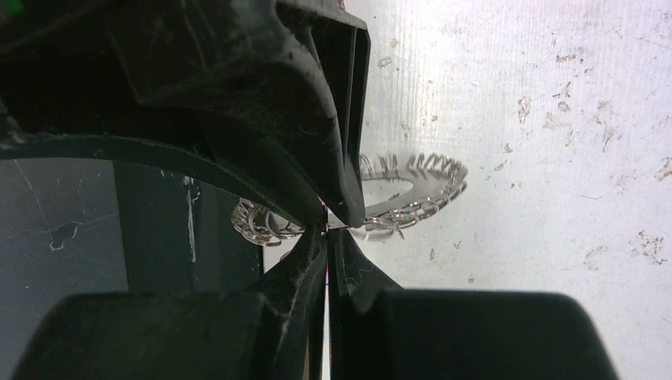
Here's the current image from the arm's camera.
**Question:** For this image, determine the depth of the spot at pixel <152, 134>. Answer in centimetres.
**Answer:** Relative to the camera, the spot at pixel <152, 134> sits at a depth of 7.4 centimeters.

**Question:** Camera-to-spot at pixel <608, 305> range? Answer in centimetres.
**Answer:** The camera sees the spot at pixel <608, 305> at a depth of 31.6 centimeters.

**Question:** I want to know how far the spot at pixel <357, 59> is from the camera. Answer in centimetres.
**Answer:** The spot at pixel <357, 59> is at a depth of 12.8 centimeters.

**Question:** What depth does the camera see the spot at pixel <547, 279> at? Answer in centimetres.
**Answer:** The spot at pixel <547, 279> sits 31.4 centimeters from the camera.

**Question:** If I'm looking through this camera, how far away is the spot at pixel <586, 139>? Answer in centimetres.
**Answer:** The range from the camera to the spot at pixel <586, 139> is 28.8 centimeters.

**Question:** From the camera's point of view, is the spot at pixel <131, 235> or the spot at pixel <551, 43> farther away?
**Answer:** For the spot at pixel <551, 43> versus the spot at pixel <131, 235>, the deeper object is the spot at pixel <131, 235>.

